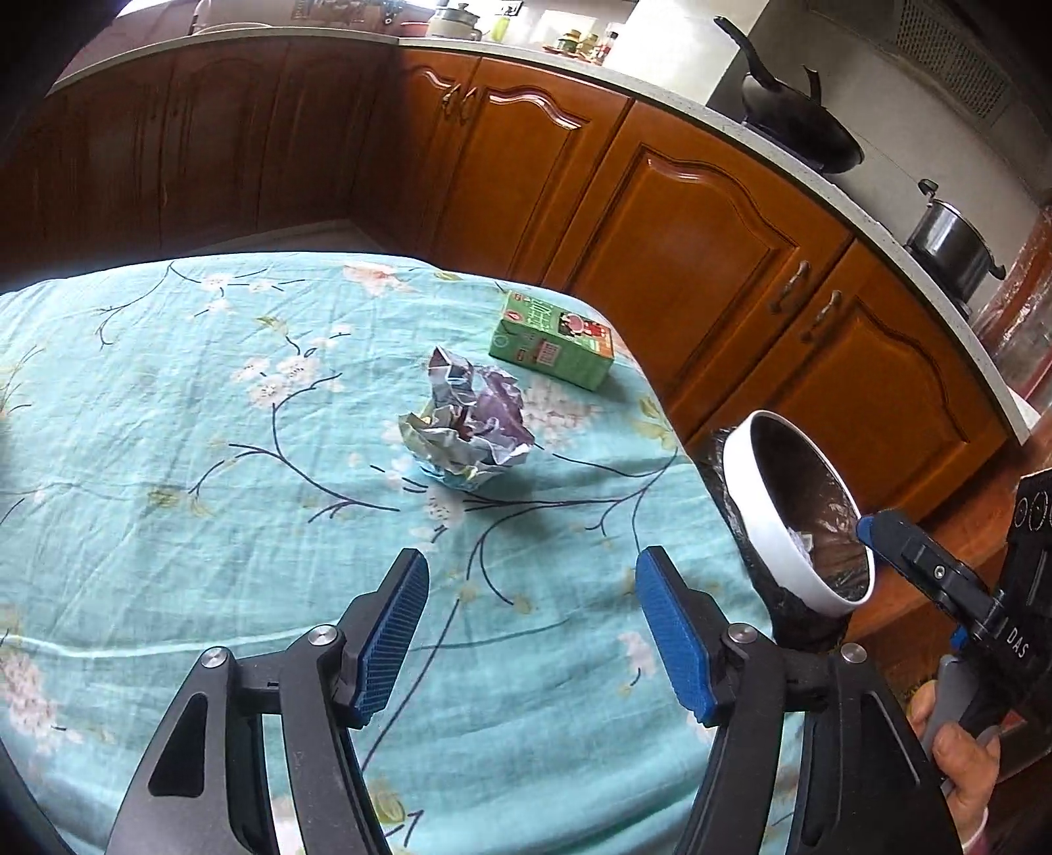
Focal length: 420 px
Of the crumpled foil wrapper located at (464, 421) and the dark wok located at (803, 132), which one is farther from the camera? The dark wok
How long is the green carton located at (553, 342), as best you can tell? 3.3 inches
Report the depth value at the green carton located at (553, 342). 11.3 inches
